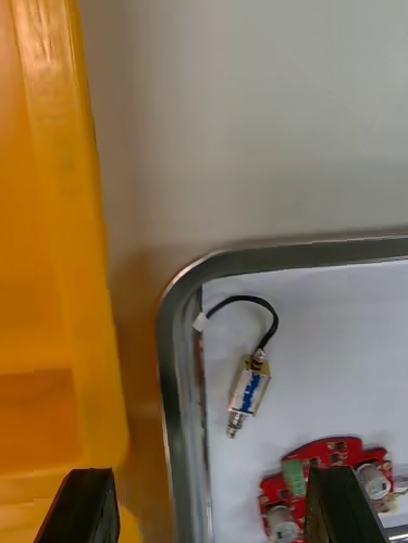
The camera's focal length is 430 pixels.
range to point x=128, y=66: 18.5 cm
range to point x=399, y=445: 27.7 cm
range to point x=32, y=310: 21.2 cm
